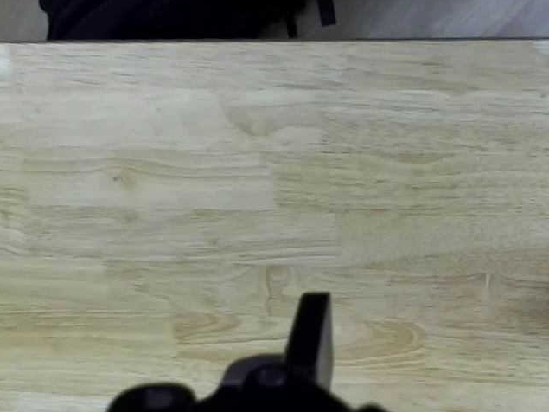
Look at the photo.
A string stretched from the surface at (237, 286) to the surface at (277, 330) would measure 56 millimeters.
The camera sees the surface at (277, 330) at a depth of 594 millimeters.
Measured from the camera, the surface at (237, 286) is 591 millimeters away.
As the crow flies, the surface at (125, 109) to the surface at (67, 113) is 54 millimeters.
The distance from the camera to the surface at (521, 65) is 460 millimeters.
